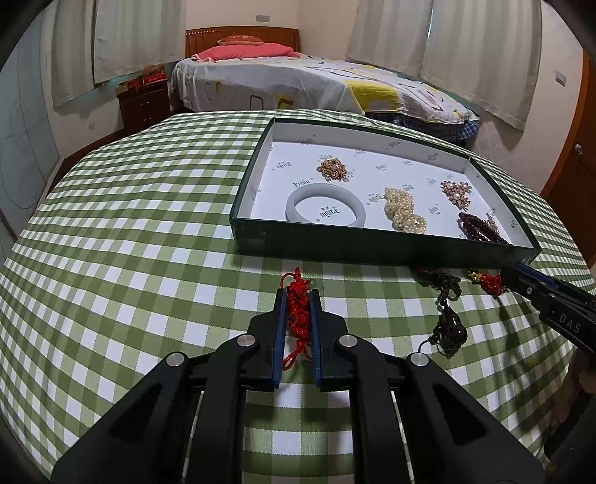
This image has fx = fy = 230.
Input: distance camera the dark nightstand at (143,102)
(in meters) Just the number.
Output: 1.317
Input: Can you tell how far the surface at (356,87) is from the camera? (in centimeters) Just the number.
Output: 46.6
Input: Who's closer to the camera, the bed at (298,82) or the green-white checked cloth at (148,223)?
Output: green-white checked cloth
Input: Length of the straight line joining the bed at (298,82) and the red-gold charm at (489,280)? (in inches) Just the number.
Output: 26.0
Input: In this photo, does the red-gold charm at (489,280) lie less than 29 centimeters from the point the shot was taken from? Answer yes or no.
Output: yes
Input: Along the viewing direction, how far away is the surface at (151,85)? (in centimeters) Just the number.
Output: 126.7
